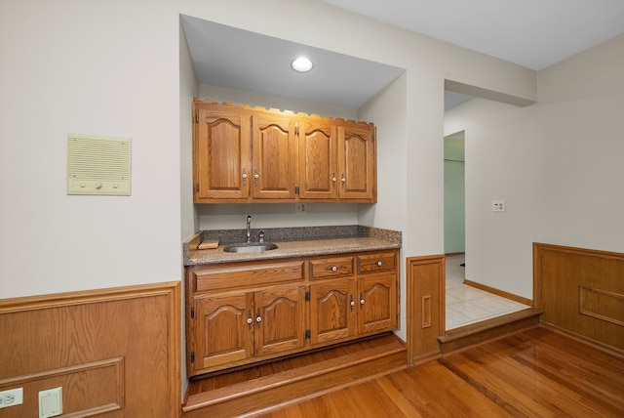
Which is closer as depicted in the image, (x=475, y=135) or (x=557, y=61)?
(x=557, y=61)

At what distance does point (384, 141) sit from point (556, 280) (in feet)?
7.29

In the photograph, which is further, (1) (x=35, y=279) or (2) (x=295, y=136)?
(2) (x=295, y=136)

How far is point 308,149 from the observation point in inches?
77.4

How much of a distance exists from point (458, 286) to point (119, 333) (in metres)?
3.67

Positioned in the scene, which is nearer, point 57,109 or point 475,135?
point 57,109

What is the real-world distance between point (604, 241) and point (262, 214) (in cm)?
300

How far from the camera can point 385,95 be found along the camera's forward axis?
6.81 feet

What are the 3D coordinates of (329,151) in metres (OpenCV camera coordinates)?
(0.15, -0.49, 2.03)

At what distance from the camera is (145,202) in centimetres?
121

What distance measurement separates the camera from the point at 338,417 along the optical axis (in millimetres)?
1358

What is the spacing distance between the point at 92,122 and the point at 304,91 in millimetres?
1588

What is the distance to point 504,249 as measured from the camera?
2.80 m

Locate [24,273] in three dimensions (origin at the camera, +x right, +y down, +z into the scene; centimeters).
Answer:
(-130, 29, 105)

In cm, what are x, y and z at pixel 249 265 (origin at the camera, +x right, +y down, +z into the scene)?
(-41, 36, 151)

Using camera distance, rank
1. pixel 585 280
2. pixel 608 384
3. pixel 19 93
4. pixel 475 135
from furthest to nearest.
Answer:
pixel 475 135 > pixel 585 280 > pixel 608 384 > pixel 19 93

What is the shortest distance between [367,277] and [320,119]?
136 centimetres

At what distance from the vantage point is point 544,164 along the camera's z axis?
240 cm

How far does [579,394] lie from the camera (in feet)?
4.91

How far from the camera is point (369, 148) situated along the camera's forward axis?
85.4 inches

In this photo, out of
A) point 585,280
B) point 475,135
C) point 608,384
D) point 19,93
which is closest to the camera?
point 19,93

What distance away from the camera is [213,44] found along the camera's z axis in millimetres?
1550

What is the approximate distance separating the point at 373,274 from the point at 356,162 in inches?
38.9
